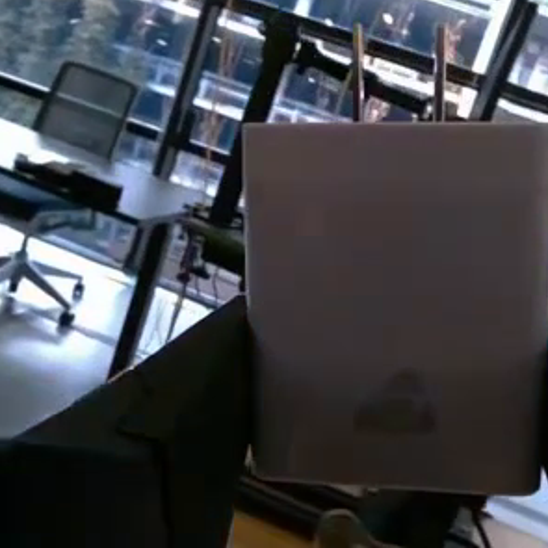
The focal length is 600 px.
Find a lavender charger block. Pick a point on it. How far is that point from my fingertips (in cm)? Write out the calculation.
Where the fingertips would meet: at (384, 324), depth ≈ 11.0 cm
Lavender charger block: at (400, 298), depth ≈ 8.8 cm
Forward = object depth - fingertip depth = 8.8 - 11.0 = -2.2 cm
Right of the fingertips ≈ 0.0 cm
Down from the fingertips ≈ -0.8 cm
Distance = sqrt(forward^2 + right^2 + down^2) = sqrt((-2.2)^2 + 0.0^2 + (-0.8)^2) = 2.3 cm
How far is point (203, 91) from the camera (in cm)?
337.8
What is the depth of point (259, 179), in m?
0.09
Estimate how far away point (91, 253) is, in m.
3.41
